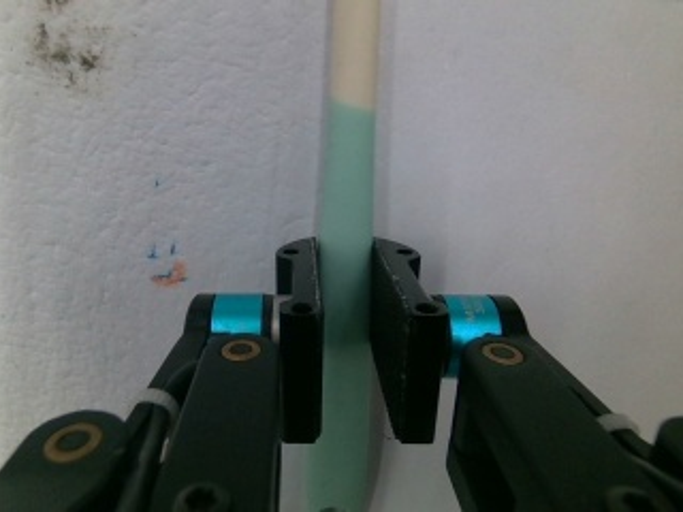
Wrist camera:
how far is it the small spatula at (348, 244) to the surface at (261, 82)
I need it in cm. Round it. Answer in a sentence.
The estimated distance from the surface at (261, 82) to the small spatula at (348, 244) is 4 centimetres.
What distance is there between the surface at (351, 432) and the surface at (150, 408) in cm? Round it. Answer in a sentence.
The Euclidean distance from the surface at (351, 432) to the surface at (150, 408) measures 5 centimetres.
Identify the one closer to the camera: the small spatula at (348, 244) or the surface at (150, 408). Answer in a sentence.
Checking the small spatula at (348, 244) against the surface at (150, 408), the one with less depth is the surface at (150, 408).
